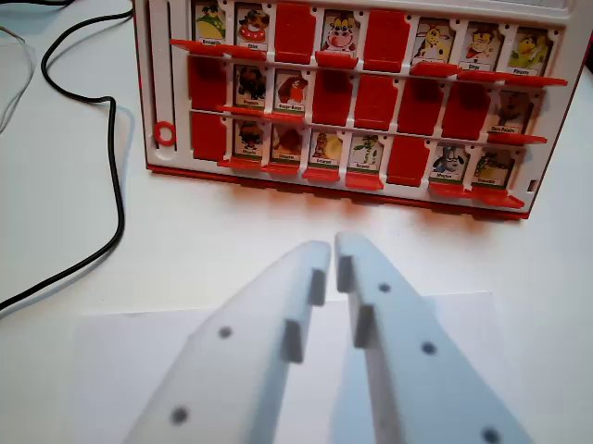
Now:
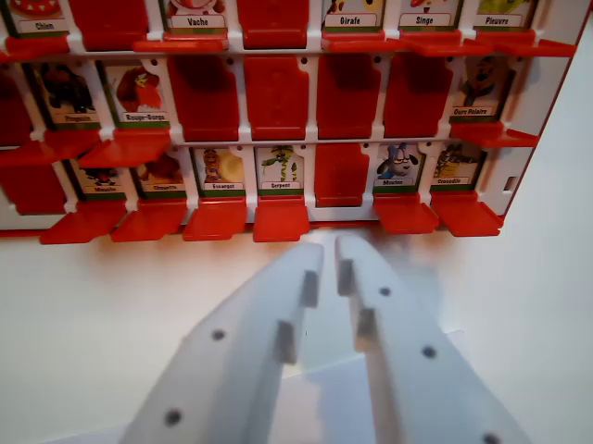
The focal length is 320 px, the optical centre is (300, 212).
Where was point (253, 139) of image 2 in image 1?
[354, 126]
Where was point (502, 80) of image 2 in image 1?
[525, 110]
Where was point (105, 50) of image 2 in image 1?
[285, 62]
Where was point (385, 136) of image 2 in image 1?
[442, 136]
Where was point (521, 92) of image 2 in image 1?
[537, 117]
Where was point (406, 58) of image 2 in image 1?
[461, 86]
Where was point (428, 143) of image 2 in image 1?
[472, 147]
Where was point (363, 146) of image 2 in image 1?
[426, 142]
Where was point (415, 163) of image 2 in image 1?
[461, 162]
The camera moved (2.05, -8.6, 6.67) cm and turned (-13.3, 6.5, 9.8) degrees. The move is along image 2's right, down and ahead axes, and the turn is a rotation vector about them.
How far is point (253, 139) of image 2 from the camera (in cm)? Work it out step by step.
In image 1: (354, 126)
Lens distortion: small
With the camera's turn undone = (354, 126) rotated by (13.3, -6.5, -9.8) degrees = (297, 35)
Shift in y = 35 − 139 = -104 px
Pixels from centre = 35 − 212 = -177 px
Depth = (focal length × move down − pixels from centre × move ahead) / shift = (320 × (-8.6) − (-177) × 6.67) / (-104) = (-2752 − (-1180.59)) / (-104) = -1571.41 / (-104) = 15.1 cm
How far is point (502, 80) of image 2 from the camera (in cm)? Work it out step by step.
In image 1: (525, 110)
Lens distortion: small
With the camera's turn undone = (525, 110) rotated by (13.3, -6.5, -9.8) degrees = (470, -6)
Shift in y = -6 − 80 = -86 px
Pixels from centre = -6 − 212 = -218 px
Depth = (focal length × move down − pixels from centre × move ahead) / shift = (320 × (-8.6) − (-218) × 6.67) / (-86) = (-2752 − (-1454.06)) / (-86) = -1297.94 / (-86) = 15.1 cm
